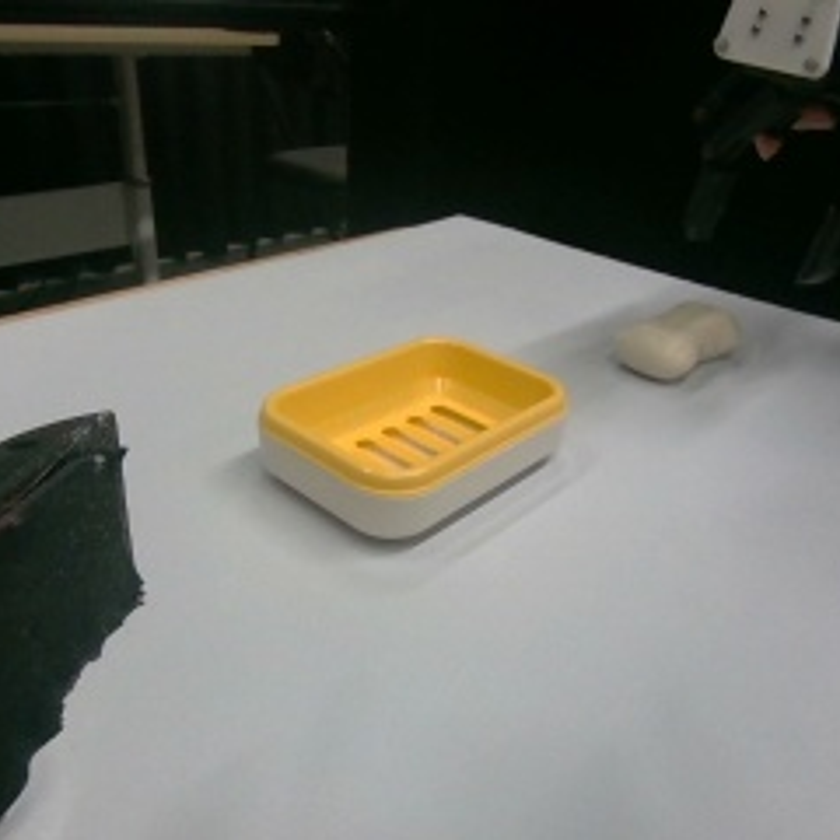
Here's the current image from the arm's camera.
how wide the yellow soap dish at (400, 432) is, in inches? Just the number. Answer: 5.4
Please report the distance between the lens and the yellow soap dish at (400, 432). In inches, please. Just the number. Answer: 14.5
